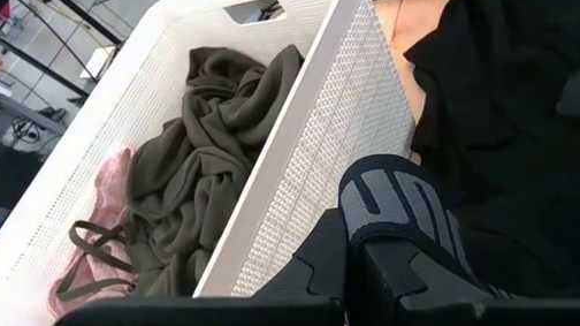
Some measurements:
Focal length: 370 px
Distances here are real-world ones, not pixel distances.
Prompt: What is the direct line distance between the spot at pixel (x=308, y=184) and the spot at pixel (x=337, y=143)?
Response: about 44 mm

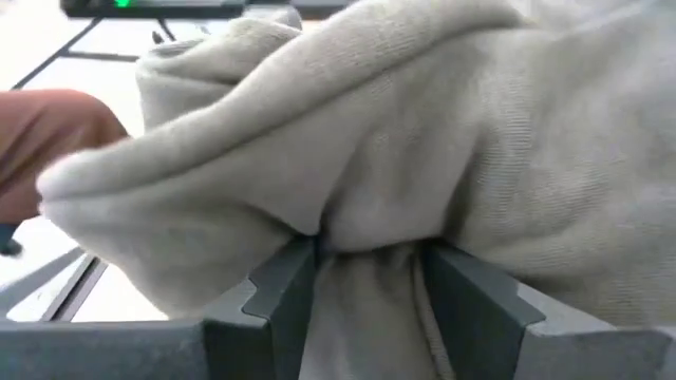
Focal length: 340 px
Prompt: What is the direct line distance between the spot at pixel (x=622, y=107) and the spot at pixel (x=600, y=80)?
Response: about 9 mm

